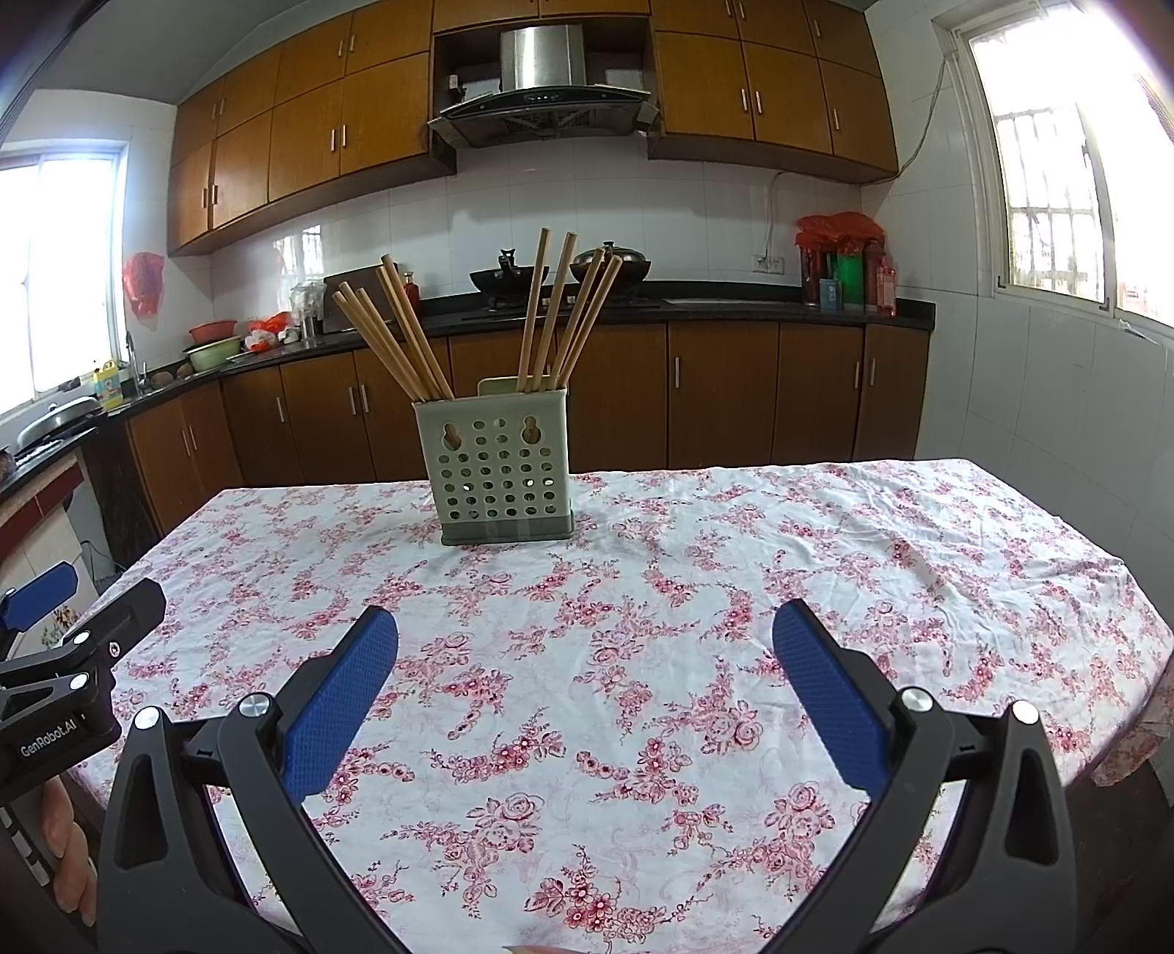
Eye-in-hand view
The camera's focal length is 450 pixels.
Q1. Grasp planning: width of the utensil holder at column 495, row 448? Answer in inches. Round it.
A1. around 5 inches

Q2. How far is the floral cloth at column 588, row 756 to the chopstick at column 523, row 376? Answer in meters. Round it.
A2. around 0.27 meters

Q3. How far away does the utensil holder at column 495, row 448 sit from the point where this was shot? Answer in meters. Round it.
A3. around 0.37 meters

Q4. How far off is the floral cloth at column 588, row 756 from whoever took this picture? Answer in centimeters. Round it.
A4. around 21 centimeters

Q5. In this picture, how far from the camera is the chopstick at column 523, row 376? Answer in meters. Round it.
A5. around 0.35 meters

